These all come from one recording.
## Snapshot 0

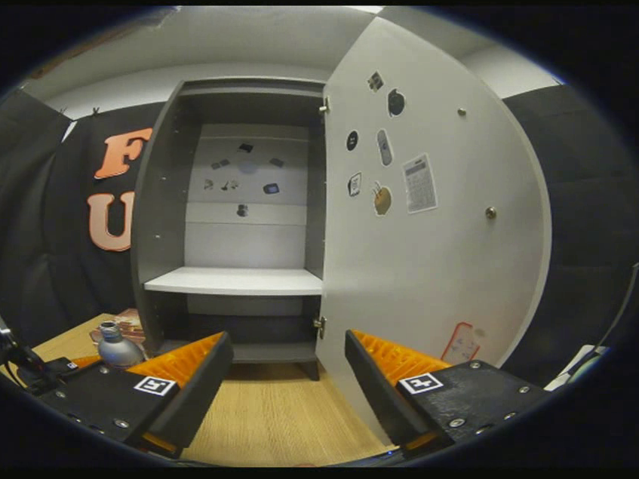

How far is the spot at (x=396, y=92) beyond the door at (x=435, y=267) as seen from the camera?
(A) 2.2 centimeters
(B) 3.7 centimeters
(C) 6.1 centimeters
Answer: (B)
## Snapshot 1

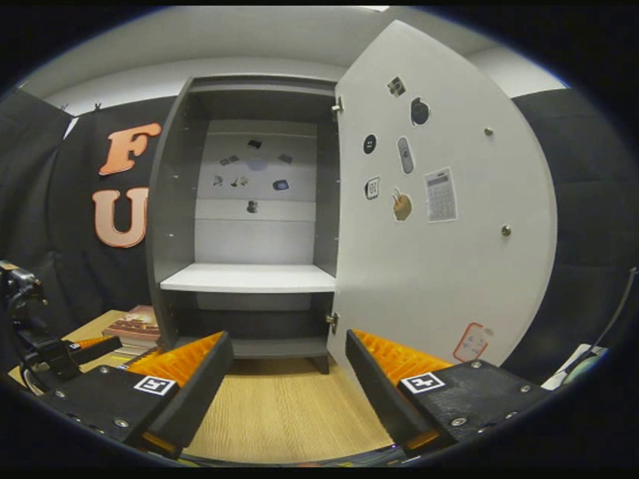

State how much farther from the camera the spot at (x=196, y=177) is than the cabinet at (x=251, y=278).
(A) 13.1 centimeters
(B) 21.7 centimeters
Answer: (A)
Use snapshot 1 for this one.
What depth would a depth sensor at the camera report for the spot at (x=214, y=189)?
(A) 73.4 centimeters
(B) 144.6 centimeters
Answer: (A)
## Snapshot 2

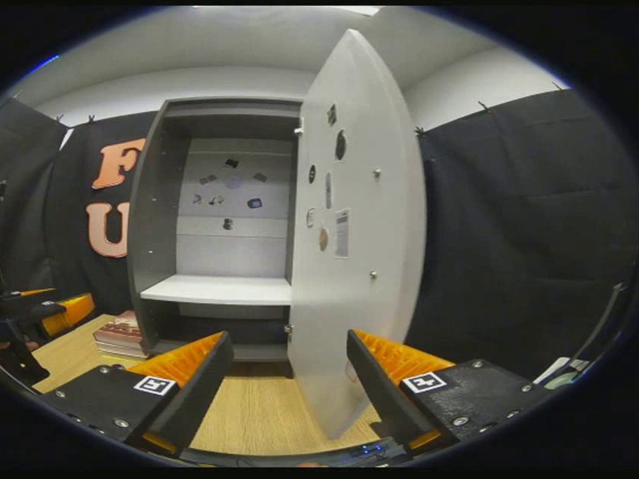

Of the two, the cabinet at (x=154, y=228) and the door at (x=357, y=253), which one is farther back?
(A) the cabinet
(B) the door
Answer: (A)
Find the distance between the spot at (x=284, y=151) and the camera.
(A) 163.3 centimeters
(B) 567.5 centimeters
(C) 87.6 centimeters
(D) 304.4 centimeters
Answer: (C)
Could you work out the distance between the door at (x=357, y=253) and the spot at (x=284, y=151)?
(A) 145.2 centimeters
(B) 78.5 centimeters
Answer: (B)
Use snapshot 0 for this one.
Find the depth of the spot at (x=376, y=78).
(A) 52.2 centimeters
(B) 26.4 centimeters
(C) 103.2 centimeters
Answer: (B)
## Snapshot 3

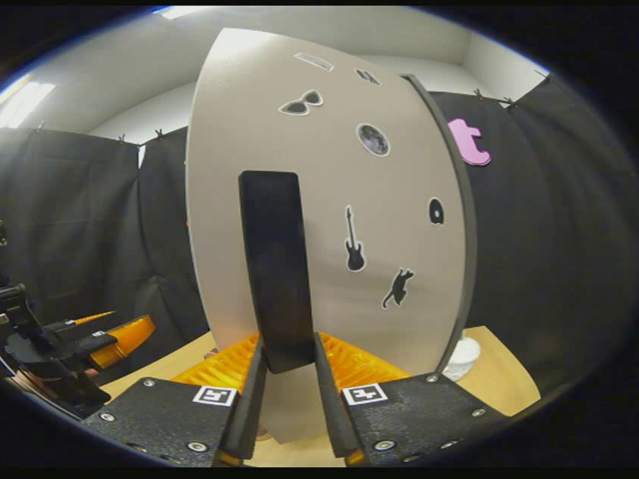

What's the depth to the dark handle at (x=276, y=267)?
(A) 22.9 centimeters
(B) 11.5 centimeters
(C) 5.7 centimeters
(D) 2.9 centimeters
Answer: (B)
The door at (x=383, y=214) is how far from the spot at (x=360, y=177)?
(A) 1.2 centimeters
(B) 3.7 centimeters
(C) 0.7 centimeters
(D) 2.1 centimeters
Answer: (B)
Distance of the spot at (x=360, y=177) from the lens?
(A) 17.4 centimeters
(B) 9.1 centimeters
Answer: (A)
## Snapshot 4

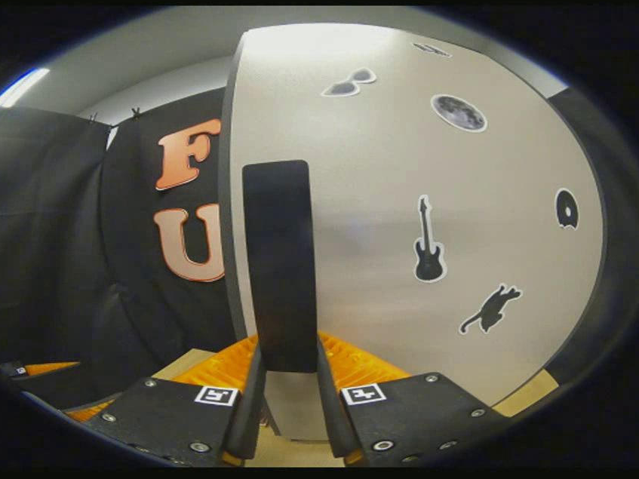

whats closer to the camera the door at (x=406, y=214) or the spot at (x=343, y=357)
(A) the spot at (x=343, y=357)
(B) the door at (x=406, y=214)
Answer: (A)
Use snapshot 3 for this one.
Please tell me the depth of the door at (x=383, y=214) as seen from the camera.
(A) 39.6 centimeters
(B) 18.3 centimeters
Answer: (B)
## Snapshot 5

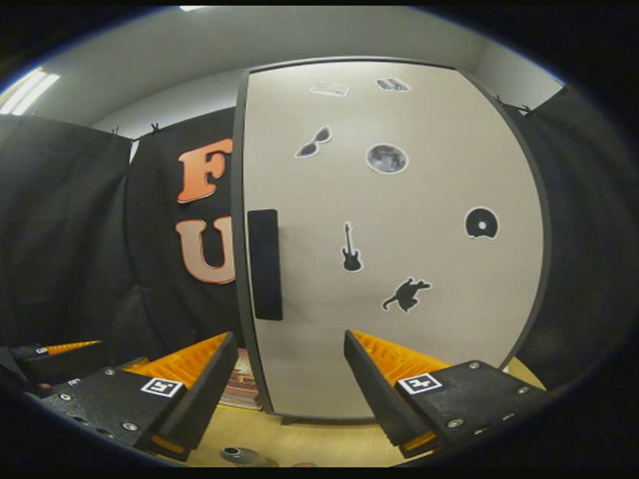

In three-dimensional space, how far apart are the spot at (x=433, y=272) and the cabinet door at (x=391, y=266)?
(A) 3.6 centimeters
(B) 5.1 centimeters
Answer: (B)
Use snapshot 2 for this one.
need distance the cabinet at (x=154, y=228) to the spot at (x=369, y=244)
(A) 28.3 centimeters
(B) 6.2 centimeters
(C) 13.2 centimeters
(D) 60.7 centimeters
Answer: (D)
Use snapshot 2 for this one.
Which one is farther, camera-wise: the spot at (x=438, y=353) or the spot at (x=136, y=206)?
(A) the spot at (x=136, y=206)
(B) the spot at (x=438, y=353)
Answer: (B)
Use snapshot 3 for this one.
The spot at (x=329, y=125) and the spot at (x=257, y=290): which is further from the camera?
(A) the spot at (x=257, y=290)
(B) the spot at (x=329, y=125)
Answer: (B)
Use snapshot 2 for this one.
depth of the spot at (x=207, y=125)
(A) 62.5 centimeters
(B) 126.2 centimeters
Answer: (A)
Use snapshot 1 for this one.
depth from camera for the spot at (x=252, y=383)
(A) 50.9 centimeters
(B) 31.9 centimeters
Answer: (A)
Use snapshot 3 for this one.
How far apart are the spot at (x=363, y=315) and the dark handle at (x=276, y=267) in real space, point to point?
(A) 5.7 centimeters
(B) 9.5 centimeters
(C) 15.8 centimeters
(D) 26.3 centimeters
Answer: (B)
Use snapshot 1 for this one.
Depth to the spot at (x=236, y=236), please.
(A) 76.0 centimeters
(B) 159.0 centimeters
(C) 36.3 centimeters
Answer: (A)
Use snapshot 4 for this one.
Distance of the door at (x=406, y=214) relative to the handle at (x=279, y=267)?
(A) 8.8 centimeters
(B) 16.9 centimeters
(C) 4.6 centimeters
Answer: (A)
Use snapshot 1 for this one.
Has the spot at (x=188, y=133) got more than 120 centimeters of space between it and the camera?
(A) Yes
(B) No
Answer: (B)
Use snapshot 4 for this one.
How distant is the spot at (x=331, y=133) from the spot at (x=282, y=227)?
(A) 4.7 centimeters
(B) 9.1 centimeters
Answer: (B)
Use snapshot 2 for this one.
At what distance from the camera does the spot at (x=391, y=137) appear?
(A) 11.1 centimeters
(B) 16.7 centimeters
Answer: (B)
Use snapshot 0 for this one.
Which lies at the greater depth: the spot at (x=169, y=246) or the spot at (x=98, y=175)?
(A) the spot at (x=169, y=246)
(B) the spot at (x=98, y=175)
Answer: (B)
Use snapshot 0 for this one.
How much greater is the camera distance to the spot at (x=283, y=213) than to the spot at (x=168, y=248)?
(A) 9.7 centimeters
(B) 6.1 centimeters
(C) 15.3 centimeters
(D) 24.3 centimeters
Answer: (D)
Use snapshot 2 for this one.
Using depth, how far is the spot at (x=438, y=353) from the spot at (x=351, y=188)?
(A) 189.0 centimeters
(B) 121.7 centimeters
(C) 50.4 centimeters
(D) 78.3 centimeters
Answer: (B)
